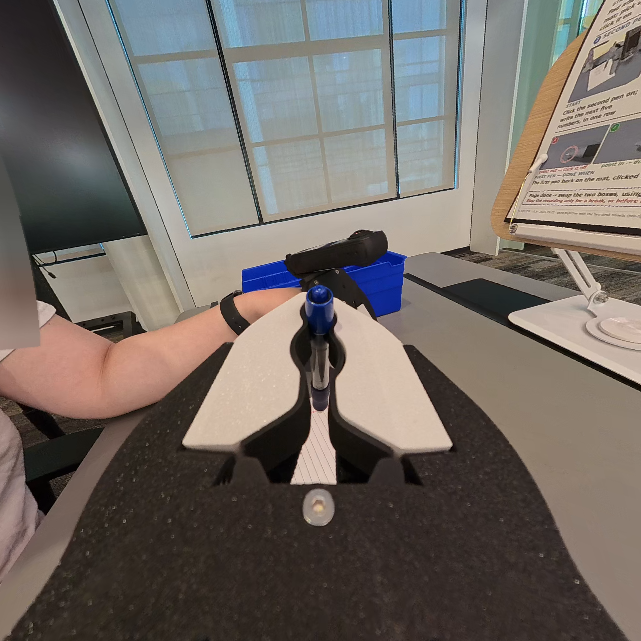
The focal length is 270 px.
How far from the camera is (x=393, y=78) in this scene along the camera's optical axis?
262.9cm

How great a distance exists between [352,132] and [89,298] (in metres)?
3.080

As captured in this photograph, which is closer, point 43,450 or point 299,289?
point 299,289

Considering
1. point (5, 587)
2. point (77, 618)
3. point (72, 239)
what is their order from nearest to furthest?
point (77, 618) < point (5, 587) < point (72, 239)

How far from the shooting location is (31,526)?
0.963 ft

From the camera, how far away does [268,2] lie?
7.244 feet

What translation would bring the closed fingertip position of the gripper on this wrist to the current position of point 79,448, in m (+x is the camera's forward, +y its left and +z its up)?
(0.333, 0.425, -0.237)

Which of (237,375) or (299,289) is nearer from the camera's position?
(237,375)

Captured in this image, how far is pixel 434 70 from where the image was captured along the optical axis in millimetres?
2686

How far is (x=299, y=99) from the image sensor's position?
98.39 inches

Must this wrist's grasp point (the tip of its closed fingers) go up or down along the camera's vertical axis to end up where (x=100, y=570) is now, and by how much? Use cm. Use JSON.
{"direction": "down", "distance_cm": 4.8}

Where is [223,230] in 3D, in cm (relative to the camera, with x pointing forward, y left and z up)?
(273.5, 99.0, 91.8)

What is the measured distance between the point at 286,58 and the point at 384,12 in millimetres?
994

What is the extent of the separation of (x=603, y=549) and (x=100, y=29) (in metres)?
3.449

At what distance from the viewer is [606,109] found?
0.279 meters

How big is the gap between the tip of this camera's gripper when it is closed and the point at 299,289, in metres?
0.209

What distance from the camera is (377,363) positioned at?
8.6cm

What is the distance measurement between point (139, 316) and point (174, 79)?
2.050 metres

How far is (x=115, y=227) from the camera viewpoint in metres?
1.378

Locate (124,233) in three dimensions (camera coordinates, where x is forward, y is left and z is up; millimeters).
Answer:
(1396, 1019, 453)

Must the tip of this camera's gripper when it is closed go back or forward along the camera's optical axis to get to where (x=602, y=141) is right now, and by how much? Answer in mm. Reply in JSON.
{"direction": "forward", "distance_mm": 137}

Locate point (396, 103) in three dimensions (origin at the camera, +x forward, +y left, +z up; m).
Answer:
(2.714, -0.766, 2.191)

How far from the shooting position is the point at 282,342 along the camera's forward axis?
3.70 inches

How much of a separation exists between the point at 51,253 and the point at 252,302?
10.389ft

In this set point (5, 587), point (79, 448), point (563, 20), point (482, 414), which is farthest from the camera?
point (563, 20)

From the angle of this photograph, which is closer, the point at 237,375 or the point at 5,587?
the point at 237,375
